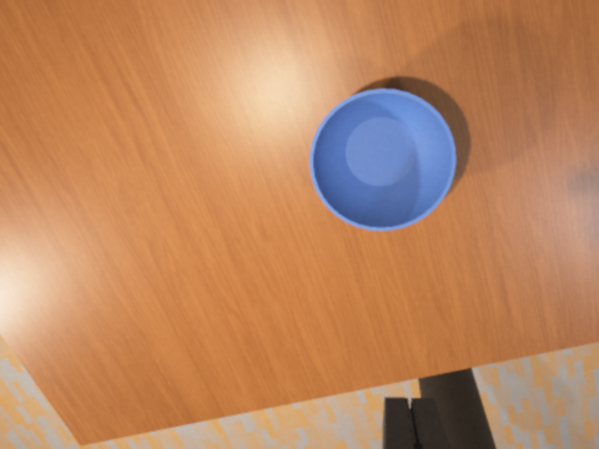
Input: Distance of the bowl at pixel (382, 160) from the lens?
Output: approximately 15.0 inches
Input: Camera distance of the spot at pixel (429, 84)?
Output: approximately 14.0 inches
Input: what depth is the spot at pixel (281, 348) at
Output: approximately 18.9 inches
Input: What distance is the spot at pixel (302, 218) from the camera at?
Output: approximately 16.5 inches
